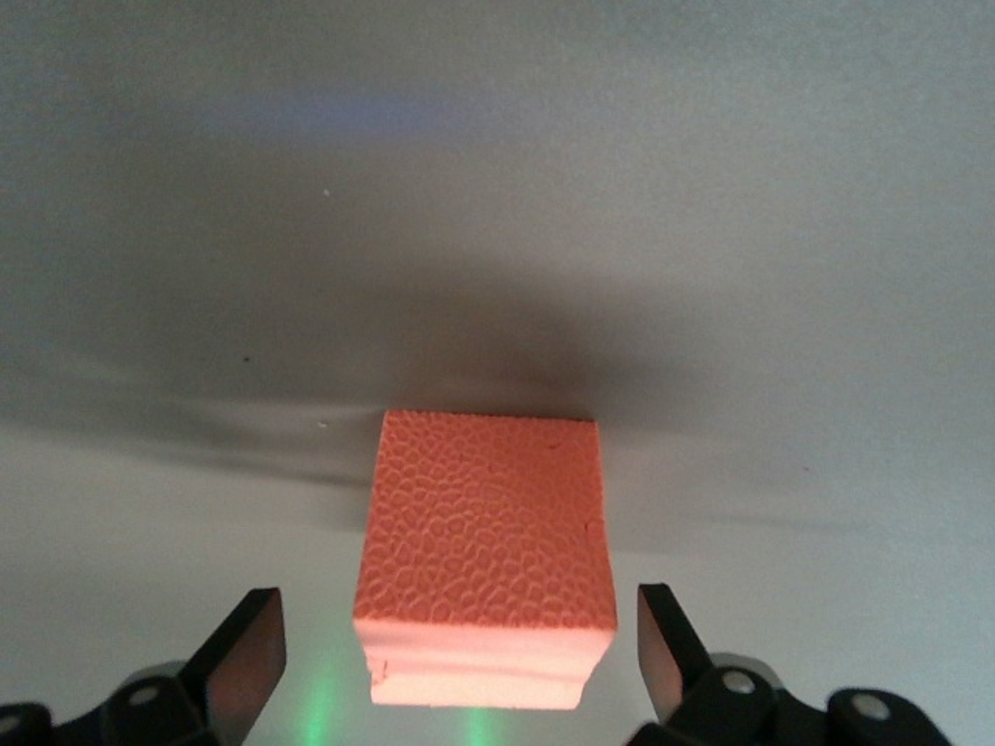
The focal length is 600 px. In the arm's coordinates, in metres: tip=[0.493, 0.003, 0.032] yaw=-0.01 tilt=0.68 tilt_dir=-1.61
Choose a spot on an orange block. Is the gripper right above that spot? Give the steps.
Orange block: at (481, 554)
Going straight down, the gripper lands at: (461, 594)
Offset right in the picture ≈ 0.007 m
Offset up in the picture ≈ 0.028 m
Picture right, in the arm's axes = (cos(yaw), sin(yaw)) = (cos(-0.01), sin(-0.01)) = (1.000, -0.010)
Picture up, in the arm's axes = (-sin(yaw), cos(yaw)) = (0.010, 1.000)
Move = offset right × picture right + offset up × picture up = 0.007 × (1.000, -0.010) + 0.028 × (0.010, 1.000) = (0.007, 0.028) m
Target = tip + move = (0.493, 0.003) + (0.007, 0.028) = (0.500, 0.031) m
Distance to move = √(0.007² + 0.028²) = 0.029 m
Lined up (within 0.02 m)? 0.029 ≥ 0.02, so no
